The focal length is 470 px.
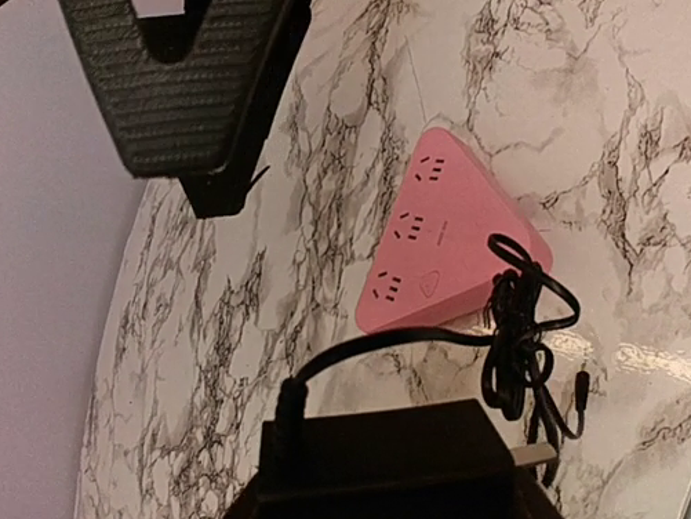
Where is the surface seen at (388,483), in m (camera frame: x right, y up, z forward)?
(0.007, -0.040, 0.076)

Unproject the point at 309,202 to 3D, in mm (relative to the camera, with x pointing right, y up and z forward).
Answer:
(-32, 51, 418)

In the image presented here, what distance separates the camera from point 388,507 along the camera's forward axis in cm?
7.6

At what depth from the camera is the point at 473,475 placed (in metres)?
0.077

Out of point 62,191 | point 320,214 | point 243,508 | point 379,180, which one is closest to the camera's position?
point 243,508

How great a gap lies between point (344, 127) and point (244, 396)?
262mm

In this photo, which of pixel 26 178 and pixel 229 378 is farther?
pixel 26 178

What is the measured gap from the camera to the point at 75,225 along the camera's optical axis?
59.3 cm

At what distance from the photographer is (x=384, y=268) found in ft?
1.018

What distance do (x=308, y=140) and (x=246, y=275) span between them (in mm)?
144

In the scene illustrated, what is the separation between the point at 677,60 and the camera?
0.786ft

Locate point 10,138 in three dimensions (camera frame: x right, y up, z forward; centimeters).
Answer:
(-45.1, 15.6, 50.1)

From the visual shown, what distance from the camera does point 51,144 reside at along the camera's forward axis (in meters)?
0.548

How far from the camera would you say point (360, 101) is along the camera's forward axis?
412 millimetres

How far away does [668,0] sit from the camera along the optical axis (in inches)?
9.80

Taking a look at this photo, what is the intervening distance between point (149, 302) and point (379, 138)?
14.33 inches

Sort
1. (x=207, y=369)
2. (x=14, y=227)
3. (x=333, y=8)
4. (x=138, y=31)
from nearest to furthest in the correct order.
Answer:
(x=138, y=31) → (x=207, y=369) → (x=333, y=8) → (x=14, y=227)

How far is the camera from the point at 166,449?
1.539 feet

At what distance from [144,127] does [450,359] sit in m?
0.272

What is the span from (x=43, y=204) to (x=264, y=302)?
0.387 m

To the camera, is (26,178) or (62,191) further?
(62,191)

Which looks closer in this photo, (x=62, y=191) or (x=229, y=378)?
(x=229, y=378)

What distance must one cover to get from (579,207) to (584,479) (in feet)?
0.547
